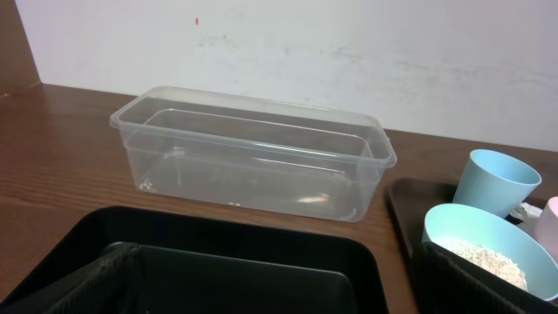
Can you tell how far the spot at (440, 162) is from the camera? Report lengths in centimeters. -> It's 51.3cm away.
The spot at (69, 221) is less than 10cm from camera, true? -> No
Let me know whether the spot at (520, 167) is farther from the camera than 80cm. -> No
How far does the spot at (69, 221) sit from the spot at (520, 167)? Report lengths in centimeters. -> ~53.5cm
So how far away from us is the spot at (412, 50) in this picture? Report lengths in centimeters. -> Close to 53.8cm.
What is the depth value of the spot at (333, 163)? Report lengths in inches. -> The spot at (333, 163) sits about 11.8in away.
